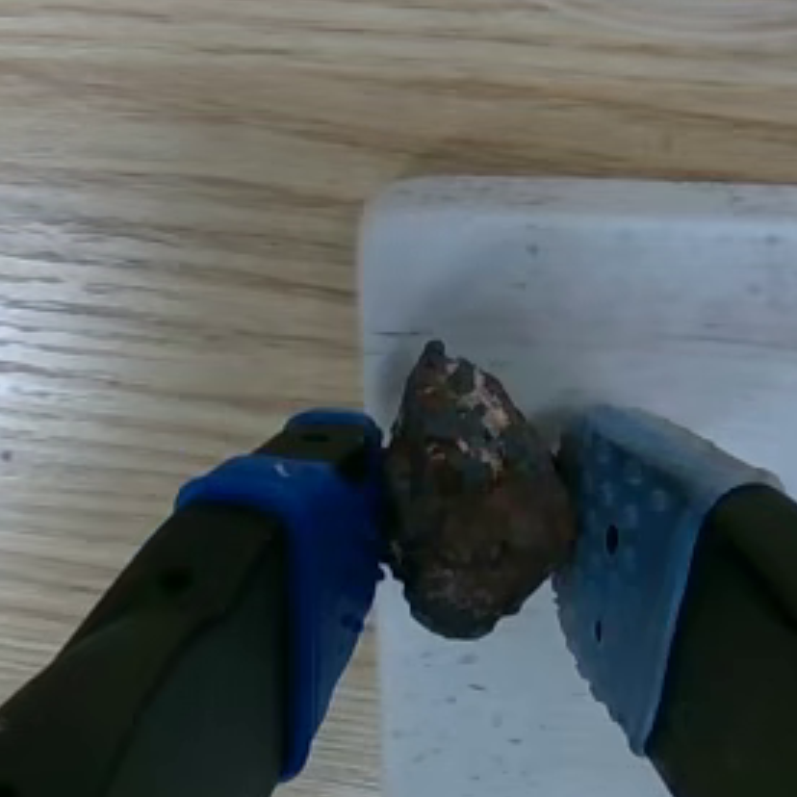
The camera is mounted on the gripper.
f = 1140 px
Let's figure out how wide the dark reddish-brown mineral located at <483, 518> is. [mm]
It's about 20 millimetres across.
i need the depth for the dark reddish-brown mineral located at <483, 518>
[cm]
12.4 centimetres from the camera.
